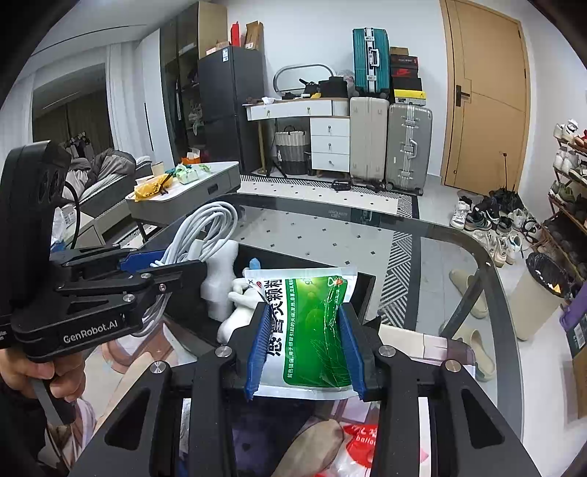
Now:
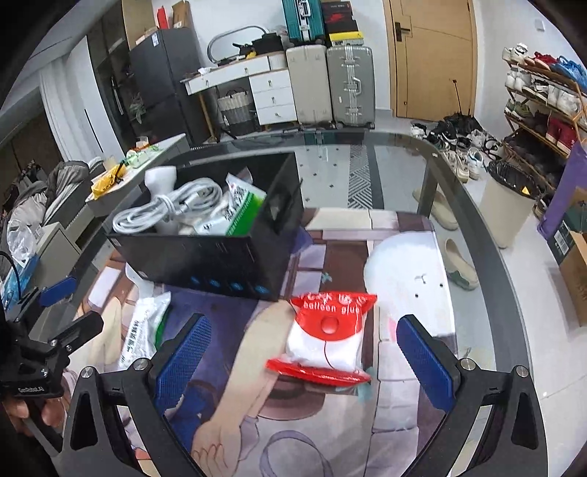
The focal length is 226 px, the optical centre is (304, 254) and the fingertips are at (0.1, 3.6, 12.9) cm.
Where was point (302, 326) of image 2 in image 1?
[351, 455]
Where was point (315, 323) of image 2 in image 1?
[362, 454]
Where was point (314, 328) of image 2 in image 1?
[362, 458]
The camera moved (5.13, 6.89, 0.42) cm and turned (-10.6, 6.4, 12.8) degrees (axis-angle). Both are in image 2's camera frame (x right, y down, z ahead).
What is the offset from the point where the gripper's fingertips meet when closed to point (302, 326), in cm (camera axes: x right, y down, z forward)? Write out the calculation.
Same point in image 1: (351, 455)
Lens distortion: too large to triangulate
Estimated depth ≈ 13.9 cm
Right of the camera ≈ -0.2 cm
Down from the camera ≈ 4.7 cm
Offset = (right, down, depth) − fingertips = (-0.2, 4.7, 13.9) − (0.1, 3.6, 12.9) = (-0.3, 1.1, 1.0) cm
Would closing now pinch that exact spot? maybe
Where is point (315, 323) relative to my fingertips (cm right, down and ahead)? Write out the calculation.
Same point in image 1: (362, 454)
Lens distortion: too large to triangulate
Estimated depth ≈ 13.9 cm
Right of the camera ≈ 0.7 cm
Down from the camera ≈ 4.4 cm
Offset = (right, down, depth) − fingertips = (0.7, 4.4, 13.9) − (0.1, 3.6, 12.9) = (0.6, 0.8, 1.0) cm
Would closing now pinch that exact spot? maybe
